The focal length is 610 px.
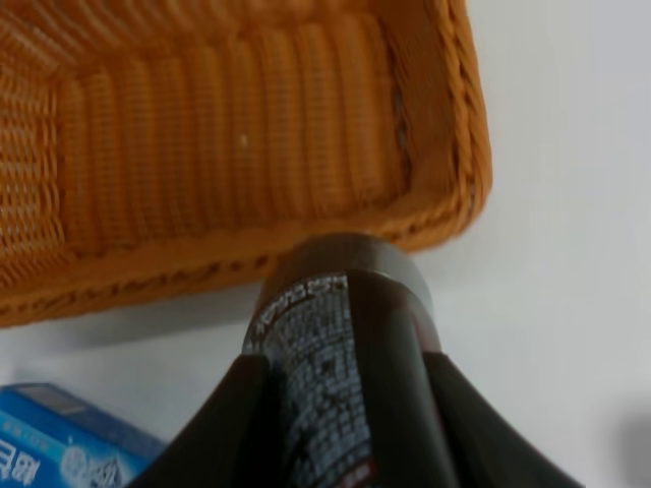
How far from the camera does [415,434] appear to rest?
0.07 m

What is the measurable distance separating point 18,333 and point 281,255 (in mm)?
232

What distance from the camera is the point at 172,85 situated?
385 mm

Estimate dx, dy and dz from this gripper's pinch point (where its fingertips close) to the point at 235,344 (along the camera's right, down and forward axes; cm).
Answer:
(-5.8, 2.8, 25.5)

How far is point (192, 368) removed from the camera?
0.38 metres

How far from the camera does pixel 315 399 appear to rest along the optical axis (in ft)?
0.28

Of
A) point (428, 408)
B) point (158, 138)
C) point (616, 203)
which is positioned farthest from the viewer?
point (158, 138)

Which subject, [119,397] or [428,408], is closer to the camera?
[428,408]

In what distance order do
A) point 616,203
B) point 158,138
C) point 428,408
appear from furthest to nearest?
point 158,138
point 616,203
point 428,408

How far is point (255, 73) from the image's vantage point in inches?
14.67

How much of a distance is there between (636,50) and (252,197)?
0.23 meters

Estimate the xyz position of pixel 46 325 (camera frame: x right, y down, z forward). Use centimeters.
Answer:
(-18.2, 5.1, 40.7)

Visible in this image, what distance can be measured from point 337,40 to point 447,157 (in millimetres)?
123

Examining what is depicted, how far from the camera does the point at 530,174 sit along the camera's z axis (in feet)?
1.13

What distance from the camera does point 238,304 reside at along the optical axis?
37.8cm

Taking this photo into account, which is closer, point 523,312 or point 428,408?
point 428,408

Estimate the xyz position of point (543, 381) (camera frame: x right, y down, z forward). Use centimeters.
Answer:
(11.8, 7.1, 33.1)

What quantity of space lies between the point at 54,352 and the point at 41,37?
0.20 m

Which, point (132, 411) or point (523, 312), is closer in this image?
point (523, 312)

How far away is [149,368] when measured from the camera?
387 millimetres

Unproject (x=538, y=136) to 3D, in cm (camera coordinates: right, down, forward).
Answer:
(12.1, -6.3, 34.6)

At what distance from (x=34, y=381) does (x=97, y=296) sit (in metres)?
0.15

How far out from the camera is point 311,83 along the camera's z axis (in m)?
0.36

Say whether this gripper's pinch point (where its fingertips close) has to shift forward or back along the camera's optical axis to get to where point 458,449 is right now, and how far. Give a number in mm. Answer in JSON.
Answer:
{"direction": "back", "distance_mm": 38}

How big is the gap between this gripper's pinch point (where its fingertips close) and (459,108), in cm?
18.7

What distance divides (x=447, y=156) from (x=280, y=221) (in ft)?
0.39

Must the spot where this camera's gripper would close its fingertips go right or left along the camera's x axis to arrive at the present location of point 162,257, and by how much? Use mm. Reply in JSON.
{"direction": "left", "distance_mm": 89}
